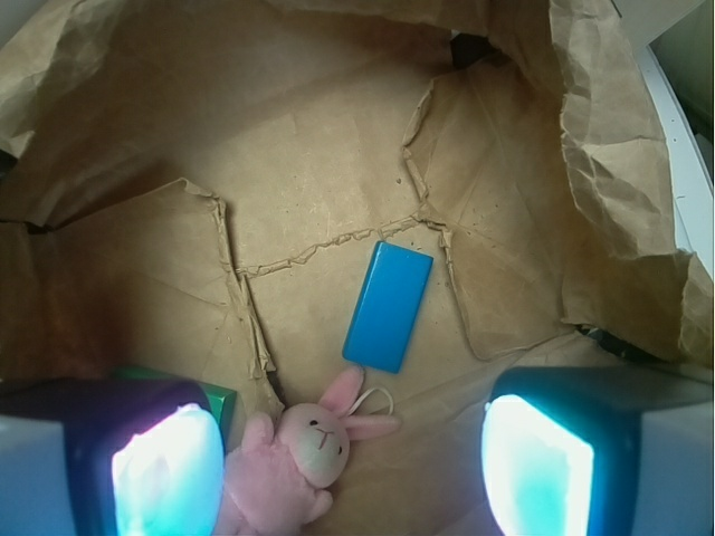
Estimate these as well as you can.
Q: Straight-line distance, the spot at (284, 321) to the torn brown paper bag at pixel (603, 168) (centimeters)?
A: I'd say 15.1 centimeters.
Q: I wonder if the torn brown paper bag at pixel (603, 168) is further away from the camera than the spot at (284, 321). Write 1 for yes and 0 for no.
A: 0
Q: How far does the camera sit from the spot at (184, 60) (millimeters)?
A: Close to 158 millimeters.
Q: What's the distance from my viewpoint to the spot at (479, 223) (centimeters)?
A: Around 19.5 centimeters.
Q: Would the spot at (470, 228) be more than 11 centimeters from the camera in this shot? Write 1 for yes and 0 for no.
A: 1
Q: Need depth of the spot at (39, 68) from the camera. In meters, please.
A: Looks like 0.102 meters.
